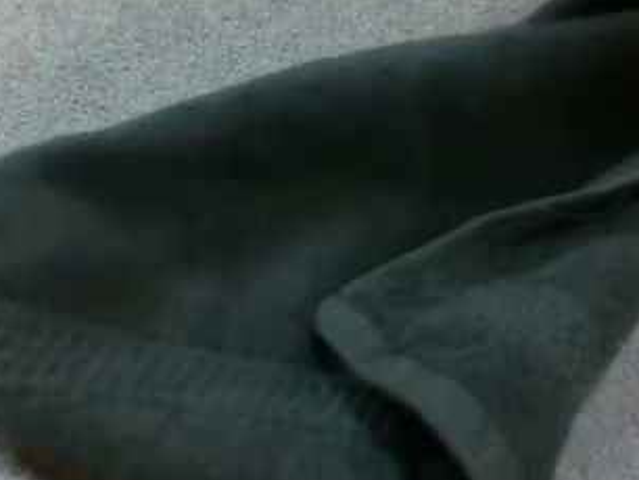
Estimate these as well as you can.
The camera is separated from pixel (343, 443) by 13.9 inches.
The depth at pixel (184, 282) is 14.8 inches.
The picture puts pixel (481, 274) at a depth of 15.6 inches.
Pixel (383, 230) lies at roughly 15.9 inches from the camera.
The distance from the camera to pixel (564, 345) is 14.5 inches.
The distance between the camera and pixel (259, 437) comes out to 13.7 inches.
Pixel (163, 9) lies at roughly 19.3 inches from the camera.
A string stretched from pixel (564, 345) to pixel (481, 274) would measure 1.6 inches.
